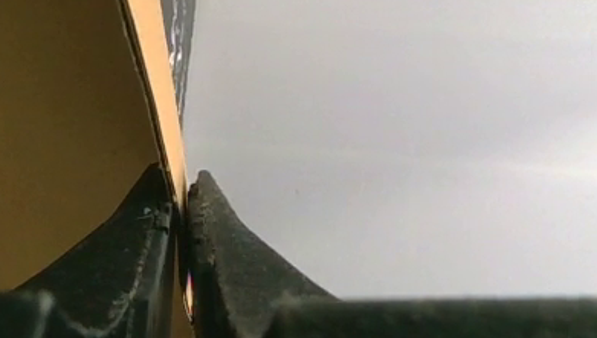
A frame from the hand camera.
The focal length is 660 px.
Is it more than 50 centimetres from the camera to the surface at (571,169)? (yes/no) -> Yes
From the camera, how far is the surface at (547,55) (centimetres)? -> The depth is 91.9 centimetres.
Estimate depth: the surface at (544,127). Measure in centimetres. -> Looks like 90.2 centimetres.
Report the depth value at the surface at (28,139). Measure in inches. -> 6.2 inches, roughly.
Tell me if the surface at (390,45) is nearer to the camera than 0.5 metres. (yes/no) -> No
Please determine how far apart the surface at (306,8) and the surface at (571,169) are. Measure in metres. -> 0.398 metres or so.
